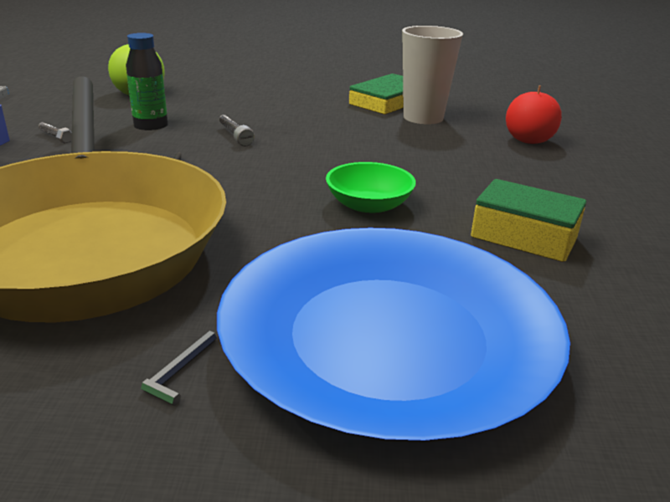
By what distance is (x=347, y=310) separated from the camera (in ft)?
1.532

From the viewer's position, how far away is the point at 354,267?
0.511m

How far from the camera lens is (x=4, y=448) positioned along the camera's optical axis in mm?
350

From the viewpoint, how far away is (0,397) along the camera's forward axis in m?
0.384

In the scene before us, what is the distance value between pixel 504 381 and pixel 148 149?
1.693 ft

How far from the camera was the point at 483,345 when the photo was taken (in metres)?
0.436

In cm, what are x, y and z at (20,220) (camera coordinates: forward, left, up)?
(57.2, 28.5, 2.8)

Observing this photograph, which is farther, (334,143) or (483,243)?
(334,143)

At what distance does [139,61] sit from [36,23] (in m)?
0.755

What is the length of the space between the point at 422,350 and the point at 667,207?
1.231 feet

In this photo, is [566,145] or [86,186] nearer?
[86,186]

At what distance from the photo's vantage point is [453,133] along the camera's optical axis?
0.823m

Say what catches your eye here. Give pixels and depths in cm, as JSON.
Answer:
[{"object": "bottle", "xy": [146, 84], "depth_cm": 76.7}, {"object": "bolt", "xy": [57, 133], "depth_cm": 74.4}, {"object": "pan", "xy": [99, 226], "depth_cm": 56.7}, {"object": "bowl", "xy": [370, 186], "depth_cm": 65.4}]

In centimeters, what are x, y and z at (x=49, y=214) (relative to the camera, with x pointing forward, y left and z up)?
(58.3, 26.4, 3.4)

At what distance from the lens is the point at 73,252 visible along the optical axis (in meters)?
0.526

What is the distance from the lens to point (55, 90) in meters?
0.929

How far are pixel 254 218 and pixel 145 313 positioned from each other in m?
0.167

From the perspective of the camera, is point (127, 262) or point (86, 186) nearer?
point (127, 262)
